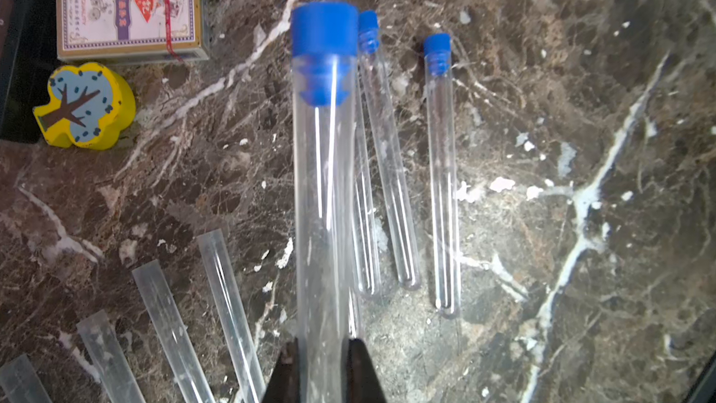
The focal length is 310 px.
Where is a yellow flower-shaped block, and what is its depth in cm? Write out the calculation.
Pixel: (89, 111)
Edge pixels: (82, 147), (87, 63)
Size in the image = √((87 − 82)² + (147 − 63)²) = 84 px
Physical size ≈ 4.8 cm
Depth = focal length × physical size / size in the image = 310 × 4.8 / 84 = 17.7 cm
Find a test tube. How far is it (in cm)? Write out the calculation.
Pixel: (436, 47)
Edge pixels: (436, 34), (449, 317)
Size in the image = √((449 − 436)² + (317 − 34)²) = 283 px
Physical size ≈ 16.3 cm
Depth = focal length × physical size / size in the image = 310 × 16.3 / 283 = 17.9 cm
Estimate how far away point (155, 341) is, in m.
0.20
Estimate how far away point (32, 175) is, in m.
0.20
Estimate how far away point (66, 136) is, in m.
0.19
